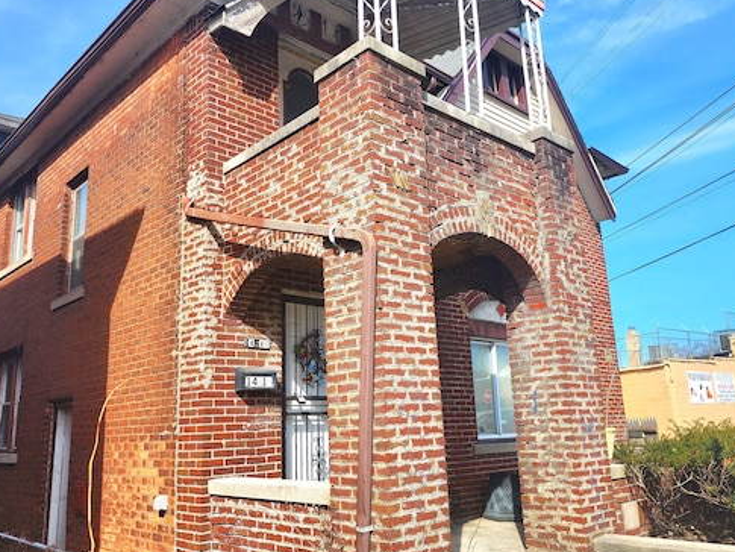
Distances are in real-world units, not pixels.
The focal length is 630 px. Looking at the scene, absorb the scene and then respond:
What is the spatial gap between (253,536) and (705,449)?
4.87m

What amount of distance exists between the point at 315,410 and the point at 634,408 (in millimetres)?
18077

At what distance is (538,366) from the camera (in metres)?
6.27

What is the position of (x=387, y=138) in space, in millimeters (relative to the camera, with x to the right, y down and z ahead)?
(162, -1121, 5192)

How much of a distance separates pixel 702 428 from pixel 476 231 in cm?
414

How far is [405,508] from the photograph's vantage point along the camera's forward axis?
461cm

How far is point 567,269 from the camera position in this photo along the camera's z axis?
6.57 meters

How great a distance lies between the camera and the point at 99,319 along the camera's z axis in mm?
8407

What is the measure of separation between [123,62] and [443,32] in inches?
175

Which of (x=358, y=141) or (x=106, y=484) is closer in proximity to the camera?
(x=358, y=141)

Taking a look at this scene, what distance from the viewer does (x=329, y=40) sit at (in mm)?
8571

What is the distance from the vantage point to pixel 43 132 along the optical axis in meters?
10.6

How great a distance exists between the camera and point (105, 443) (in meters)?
7.81

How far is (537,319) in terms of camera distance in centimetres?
640

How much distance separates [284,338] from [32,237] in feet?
21.2

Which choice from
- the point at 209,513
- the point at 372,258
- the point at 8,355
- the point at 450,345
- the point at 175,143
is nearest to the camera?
the point at 372,258

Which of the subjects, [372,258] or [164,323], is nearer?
[372,258]

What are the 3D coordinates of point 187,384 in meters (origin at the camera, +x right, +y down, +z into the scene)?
(-1.86, 1.12, 6.54)

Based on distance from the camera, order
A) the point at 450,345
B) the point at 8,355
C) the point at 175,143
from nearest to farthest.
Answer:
the point at 175,143
the point at 450,345
the point at 8,355

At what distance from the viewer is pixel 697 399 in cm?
2192

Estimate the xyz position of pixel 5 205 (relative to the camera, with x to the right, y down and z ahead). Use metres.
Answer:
(-7.05, -1.37, 12.36)

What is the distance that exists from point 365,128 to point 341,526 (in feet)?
10.2

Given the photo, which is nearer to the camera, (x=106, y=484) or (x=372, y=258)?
(x=372, y=258)
